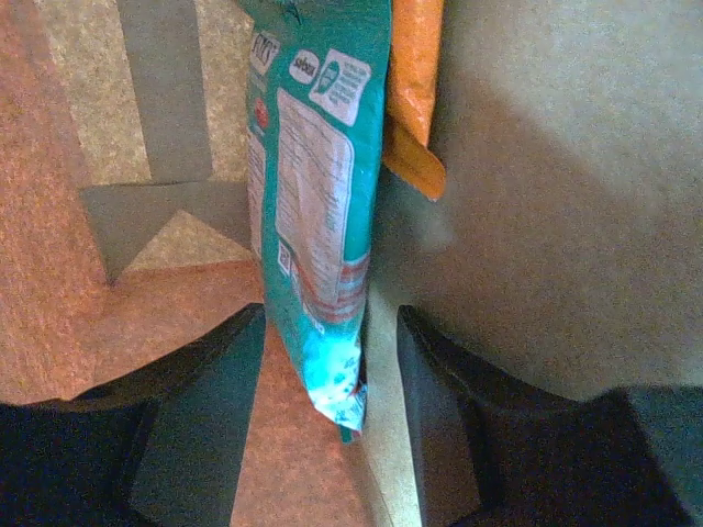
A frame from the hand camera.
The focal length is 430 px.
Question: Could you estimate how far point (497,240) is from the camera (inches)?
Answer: 3.8 inches

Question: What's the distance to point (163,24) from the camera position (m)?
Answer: 0.202 metres

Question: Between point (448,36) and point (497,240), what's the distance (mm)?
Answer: 49 millimetres

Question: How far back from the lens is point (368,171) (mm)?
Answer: 117 millimetres

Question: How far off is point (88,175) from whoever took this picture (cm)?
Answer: 23.4 centimetres

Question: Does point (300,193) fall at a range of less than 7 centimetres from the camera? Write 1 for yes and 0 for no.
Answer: 0

